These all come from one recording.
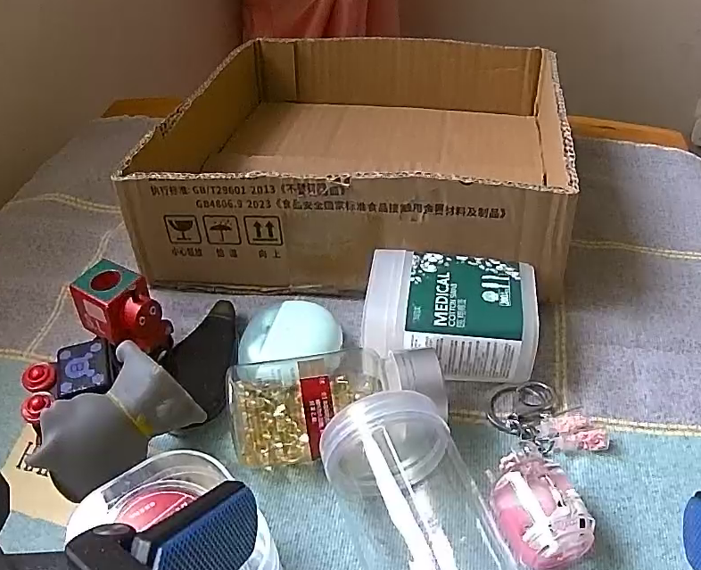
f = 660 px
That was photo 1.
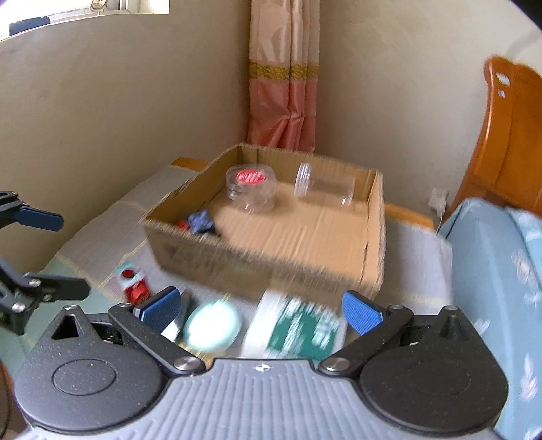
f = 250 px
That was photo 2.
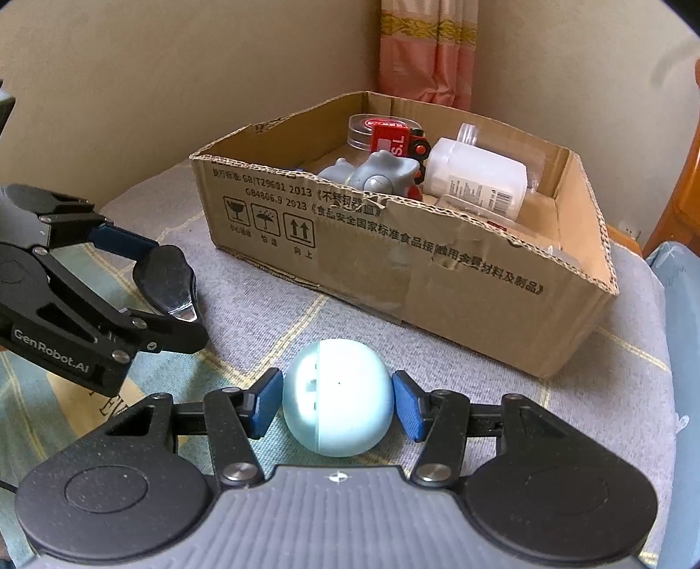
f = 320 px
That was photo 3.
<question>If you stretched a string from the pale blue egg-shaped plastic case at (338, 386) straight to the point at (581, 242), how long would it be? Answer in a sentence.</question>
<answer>They're about 179 mm apart.</answer>
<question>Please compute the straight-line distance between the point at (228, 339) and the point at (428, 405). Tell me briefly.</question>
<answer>approx 125 mm</answer>
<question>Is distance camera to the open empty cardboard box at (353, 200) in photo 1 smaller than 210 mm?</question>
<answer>no</answer>
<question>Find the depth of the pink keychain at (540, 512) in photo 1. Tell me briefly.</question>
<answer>Somewhere near 234 mm.</answer>
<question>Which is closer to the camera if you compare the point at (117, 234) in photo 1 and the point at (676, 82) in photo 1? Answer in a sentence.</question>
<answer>The point at (117, 234) in photo 1 is closer.</answer>
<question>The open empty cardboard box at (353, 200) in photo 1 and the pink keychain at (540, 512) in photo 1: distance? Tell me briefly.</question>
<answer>Approximately 182 mm.</answer>
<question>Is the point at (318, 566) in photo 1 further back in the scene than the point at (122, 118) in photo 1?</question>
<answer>no</answer>
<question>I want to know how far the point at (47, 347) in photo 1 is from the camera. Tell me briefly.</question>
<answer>About 365 mm from the camera.</answer>
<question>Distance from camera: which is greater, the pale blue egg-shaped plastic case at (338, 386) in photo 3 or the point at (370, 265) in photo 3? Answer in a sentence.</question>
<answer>The point at (370, 265) in photo 3 is deeper.</answer>
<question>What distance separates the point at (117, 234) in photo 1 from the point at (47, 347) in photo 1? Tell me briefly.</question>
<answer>roughly 113 mm</answer>
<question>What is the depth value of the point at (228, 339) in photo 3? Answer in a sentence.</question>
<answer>Its depth is about 180 mm.</answer>
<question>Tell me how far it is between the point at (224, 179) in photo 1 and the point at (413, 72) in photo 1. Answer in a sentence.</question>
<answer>I get 255 mm.</answer>
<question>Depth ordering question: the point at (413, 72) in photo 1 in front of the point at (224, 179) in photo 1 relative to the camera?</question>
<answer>no</answer>
